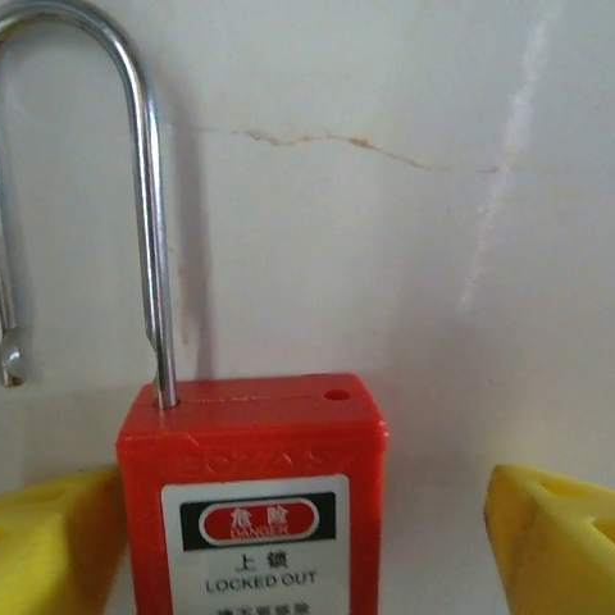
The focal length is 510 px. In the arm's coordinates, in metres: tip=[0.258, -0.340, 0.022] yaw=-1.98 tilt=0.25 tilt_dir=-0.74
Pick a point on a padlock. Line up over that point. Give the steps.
Padlock: pixel (253, 513)
Where the gripper would land: (299, 494)
Error right in the image ≈ -0.008 m
Error up in the image ≈ 0.009 m (as if seen from straight overhead; perspective puts the point's pixel below the landing spot)
Image right, in the arm's axes = (cos(yaw), sin(yaw)) = (cos(-1.98), sin(-1.98)) = (-0.398, -0.917)
Image up, in the arm's axes = (-sin(yaw), cos(yaw)) = (0.917, -0.398)
Move = error right · image right + error up · image up = -0.008 · (-0.398, -0.917) + 0.009 · (0.917, -0.398) = (0.011, 0.004) m
New position = tip + move = (0.258, -0.340) + (0.011, 0.004) = (0.269, -0.336) m
Length of the move = √(0.011² + 0.004²) = 0.012 m
Already lined up (within 0.02 m)? 0.012 < 0.02, so yes
